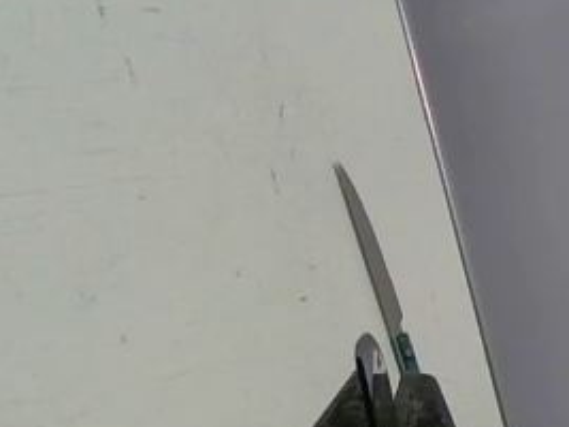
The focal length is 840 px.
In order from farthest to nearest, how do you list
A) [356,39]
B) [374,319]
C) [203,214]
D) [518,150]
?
1. [518,150]
2. [356,39]
3. [374,319]
4. [203,214]

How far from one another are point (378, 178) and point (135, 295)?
22.4 cm

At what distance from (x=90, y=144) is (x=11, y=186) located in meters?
0.047

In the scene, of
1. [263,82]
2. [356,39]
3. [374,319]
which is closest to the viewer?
[263,82]

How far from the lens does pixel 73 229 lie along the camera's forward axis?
1.263 ft

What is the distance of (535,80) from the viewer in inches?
25.57

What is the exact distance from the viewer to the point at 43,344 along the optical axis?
1.186 feet

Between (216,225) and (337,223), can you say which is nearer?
(216,225)

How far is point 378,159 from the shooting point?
57.6 cm

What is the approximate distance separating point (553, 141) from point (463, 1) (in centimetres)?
13.4

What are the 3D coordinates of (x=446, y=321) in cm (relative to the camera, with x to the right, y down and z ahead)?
(11.9, 7.9, 60.1)

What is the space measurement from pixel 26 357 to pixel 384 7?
1.250 ft

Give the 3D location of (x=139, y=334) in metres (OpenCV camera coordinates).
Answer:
(-0.066, 0.056, 0.399)

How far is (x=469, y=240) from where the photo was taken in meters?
0.709

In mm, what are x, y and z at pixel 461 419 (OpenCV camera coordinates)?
(128, 150, 590)

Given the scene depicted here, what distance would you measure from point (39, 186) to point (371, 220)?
0.783ft

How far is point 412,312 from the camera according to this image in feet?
1.866

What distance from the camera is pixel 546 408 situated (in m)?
0.691

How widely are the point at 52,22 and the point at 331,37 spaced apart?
0.211 m

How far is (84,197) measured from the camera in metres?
0.394

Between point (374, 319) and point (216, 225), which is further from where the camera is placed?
point (374, 319)

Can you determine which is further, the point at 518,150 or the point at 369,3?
the point at 518,150

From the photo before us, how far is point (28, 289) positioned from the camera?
363mm
